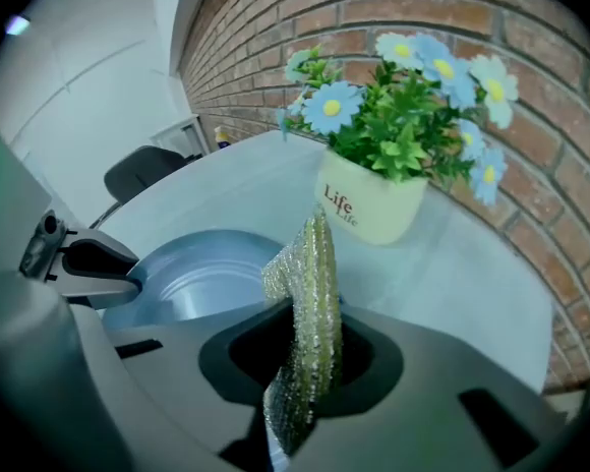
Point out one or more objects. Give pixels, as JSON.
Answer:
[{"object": "yellow-green mesh scrubber", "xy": [310, 276]}]

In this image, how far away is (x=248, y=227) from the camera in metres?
0.19

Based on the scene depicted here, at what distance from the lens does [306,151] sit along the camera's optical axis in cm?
30.6

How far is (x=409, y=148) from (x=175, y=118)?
2.86m

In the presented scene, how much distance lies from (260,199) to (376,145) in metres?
0.17

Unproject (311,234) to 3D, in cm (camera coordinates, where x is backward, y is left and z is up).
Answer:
(-9.6, -1.0, 0.1)

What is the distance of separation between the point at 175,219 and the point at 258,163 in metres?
0.18

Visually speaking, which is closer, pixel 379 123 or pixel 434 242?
pixel 379 123

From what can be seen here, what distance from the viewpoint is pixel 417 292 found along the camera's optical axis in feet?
0.39

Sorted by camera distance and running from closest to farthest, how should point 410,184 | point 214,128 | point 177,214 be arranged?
point 410,184 → point 177,214 → point 214,128

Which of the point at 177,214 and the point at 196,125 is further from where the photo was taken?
the point at 196,125

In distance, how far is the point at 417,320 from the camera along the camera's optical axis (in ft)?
0.34

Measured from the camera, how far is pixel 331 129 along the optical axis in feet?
0.25

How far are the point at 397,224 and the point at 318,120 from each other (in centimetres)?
11.2

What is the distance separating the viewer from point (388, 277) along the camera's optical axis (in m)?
0.13

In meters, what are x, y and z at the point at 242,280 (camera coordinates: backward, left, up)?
(-0.139, 0.049, -0.042)

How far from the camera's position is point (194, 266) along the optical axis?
150mm

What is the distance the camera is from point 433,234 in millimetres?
153
